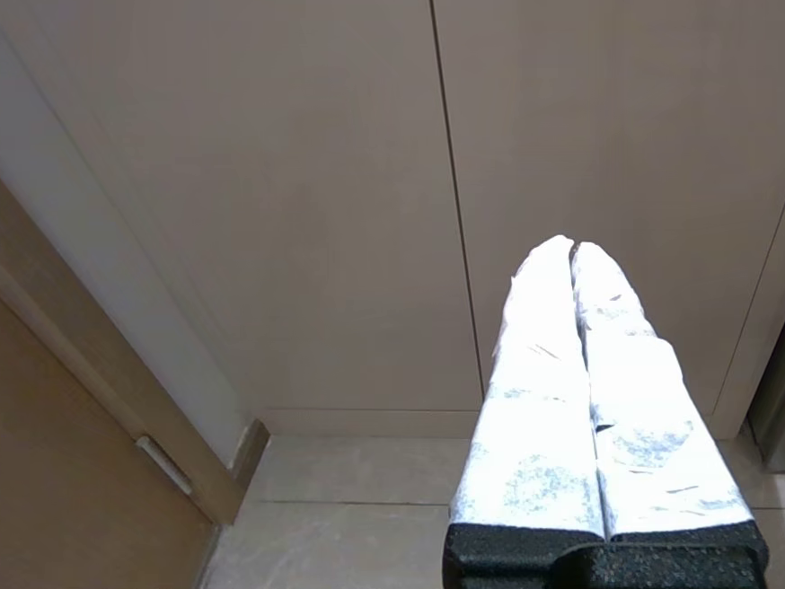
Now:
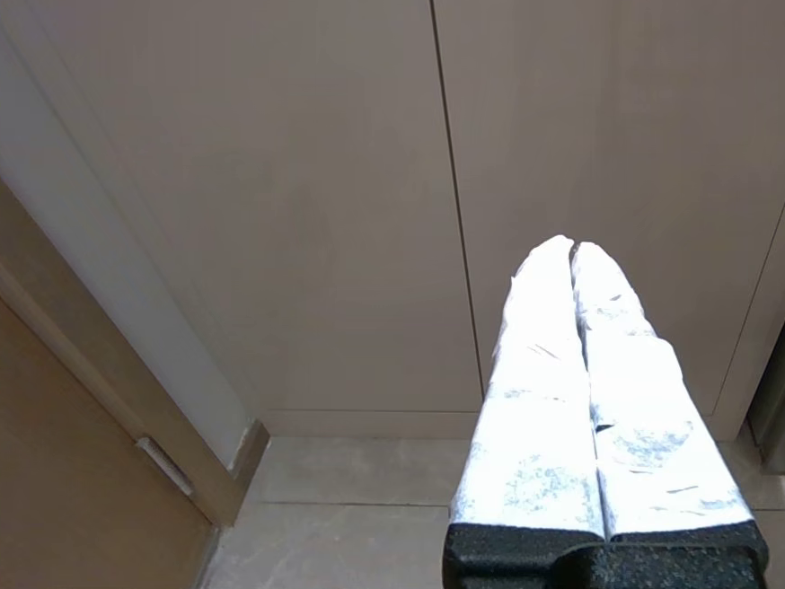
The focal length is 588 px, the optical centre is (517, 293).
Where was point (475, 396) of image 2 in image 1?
[475, 396]
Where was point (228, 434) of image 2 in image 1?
[228, 432]
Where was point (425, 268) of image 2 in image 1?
[425, 267]
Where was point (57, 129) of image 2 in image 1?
[55, 128]
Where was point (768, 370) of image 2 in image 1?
[768, 369]
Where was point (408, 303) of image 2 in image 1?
[408, 301]
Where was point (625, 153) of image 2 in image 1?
[626, 151]
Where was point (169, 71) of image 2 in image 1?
[168, 69]
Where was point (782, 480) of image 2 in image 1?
[783, 479]
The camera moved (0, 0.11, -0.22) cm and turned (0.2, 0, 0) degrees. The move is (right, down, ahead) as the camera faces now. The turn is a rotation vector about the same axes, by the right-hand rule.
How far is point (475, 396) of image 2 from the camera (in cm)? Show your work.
Match in image 1: (475, 396)
Lens distortion: small
With the camera's turn undone = (475, 396) rotated by (-0.2, 0, 0) degrees = (475, 398)
Shift in y = 398 - 396 = 2 px, too small to triangulate
Depth by eye: about 113.0 cm
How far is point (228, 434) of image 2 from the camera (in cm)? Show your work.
Match in image 1: (228, 432)
Lens distortion: small
With the camera's turn undone = (228, 432) rotated by (-0.2, 0, 0) degrees = (228, 434)
Shift in x = 228 - 228 = 0 px, too small to triangulate
Depth by eye: about 113.9 cm
